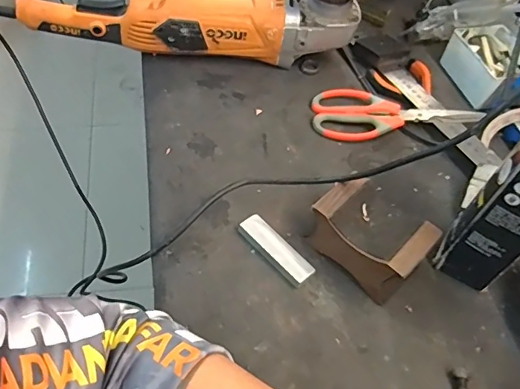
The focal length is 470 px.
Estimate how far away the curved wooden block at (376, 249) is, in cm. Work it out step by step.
Opposite edges: (325, 193), (414, 271)
Actual size parallel to the image plane: about 10.8 cm
Size in the image = sqrt((414 - 325)^2 + (271 - 193)^2) = 118 px
Depth = focal length * actual size / size in the image = 470 * 10.8 / 118 = 43.0 cm
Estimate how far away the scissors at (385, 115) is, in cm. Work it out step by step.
Opposite edges: (312, 115), (484, 115)
Actual size parallel to the image plane: about 20.6 cm
Size in the image = 484 - 312 = 172 px
Depth = focal length * actual size / size in the image = 470 * 20.6 / 172 = 56.3 cm
